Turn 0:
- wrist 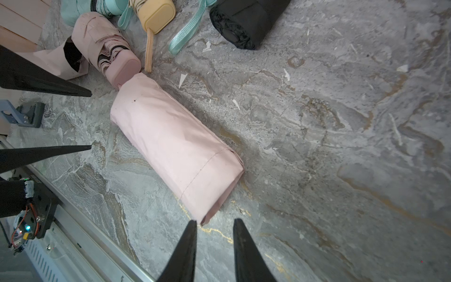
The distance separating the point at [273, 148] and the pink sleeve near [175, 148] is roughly 0.092 m.
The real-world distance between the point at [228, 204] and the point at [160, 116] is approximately 0.107 m.
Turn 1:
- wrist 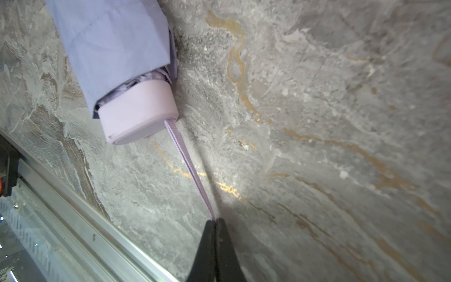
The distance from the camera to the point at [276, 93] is 0.089 m.
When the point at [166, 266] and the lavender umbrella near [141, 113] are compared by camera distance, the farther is the point at [166, 266].
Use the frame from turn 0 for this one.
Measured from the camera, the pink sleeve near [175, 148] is 0.144 m away.
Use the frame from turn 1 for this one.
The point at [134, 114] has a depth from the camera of 0.097 m.
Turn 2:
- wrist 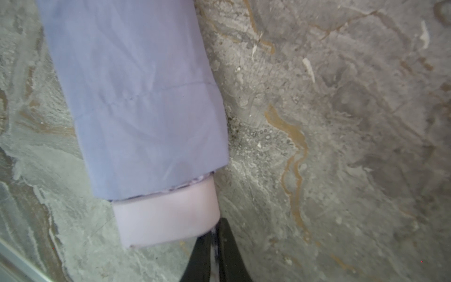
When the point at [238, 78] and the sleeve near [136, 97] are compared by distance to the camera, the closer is the sleeve near [136, 97].
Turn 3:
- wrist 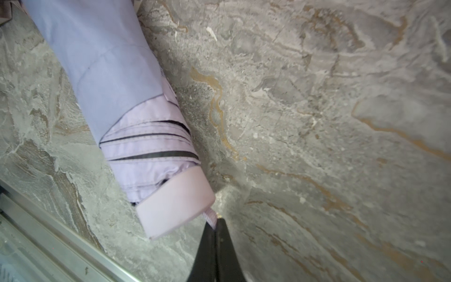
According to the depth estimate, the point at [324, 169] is 0.096 m from the camera.
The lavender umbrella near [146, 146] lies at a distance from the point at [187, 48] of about 0.084 m.
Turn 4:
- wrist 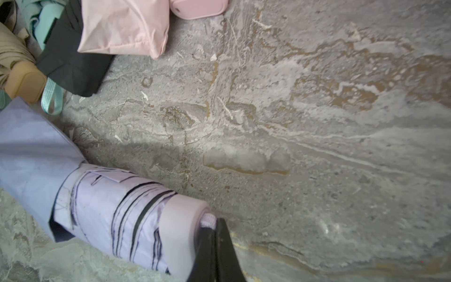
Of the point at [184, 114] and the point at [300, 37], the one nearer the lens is the point at [300, 37].
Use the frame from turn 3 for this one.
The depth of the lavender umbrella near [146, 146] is 0.090 m.
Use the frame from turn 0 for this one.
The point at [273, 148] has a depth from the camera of 0.150 m.
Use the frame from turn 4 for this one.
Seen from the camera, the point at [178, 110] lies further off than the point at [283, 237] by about 0.037 m.
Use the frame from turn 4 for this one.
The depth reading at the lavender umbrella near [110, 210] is 0.113 m.
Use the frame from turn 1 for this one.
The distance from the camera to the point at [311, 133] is 0.083 m.
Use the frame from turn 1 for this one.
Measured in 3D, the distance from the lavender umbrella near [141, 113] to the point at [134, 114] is 0.005 m.
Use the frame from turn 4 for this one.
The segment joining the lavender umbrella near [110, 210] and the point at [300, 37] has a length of 0.184 m.
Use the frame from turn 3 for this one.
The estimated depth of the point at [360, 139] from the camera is 0.091 m.
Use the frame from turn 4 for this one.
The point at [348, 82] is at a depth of 0.108 m.
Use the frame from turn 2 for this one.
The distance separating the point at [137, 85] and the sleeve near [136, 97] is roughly 0.005 m.
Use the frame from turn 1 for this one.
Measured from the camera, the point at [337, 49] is 0.077 m away.
